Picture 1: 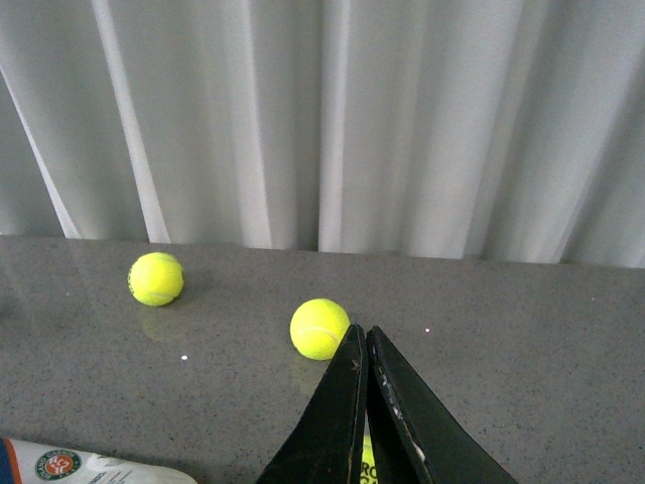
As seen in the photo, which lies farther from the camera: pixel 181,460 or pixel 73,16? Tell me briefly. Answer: Pixel 73,16 sits farther back.
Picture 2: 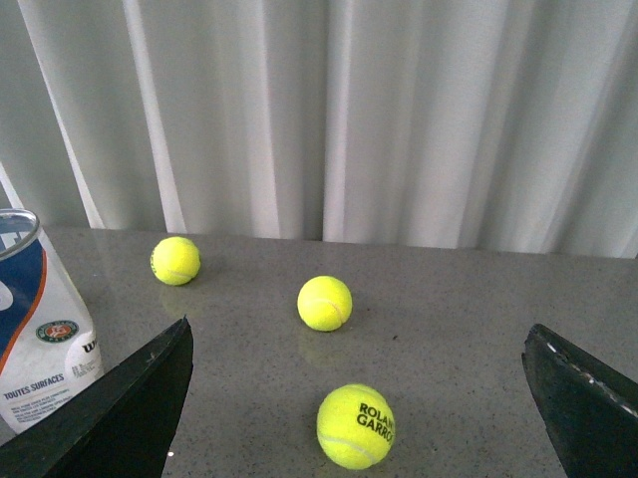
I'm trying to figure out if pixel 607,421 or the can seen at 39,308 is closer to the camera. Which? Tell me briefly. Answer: Pixel 607,421 is in front.
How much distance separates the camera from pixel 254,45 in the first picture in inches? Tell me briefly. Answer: Around 18.8 in.
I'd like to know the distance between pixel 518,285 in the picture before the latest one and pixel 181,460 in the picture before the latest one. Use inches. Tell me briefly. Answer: They're about 19.4 in apart.
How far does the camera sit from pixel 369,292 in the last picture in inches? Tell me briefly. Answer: Looks like 22.5 in.
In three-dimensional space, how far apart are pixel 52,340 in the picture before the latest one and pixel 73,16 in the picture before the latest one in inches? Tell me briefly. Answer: About 15.7 in apart.
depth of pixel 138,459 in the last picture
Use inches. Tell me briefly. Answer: It's 3.0 in away.
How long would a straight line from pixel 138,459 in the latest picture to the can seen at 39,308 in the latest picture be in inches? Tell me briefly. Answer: It's about 9.6 in.
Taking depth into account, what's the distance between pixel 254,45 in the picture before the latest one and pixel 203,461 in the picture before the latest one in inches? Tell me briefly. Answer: I'd say 17.7 in.
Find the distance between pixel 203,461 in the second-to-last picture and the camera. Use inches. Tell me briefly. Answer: Looks like 14.0 in.
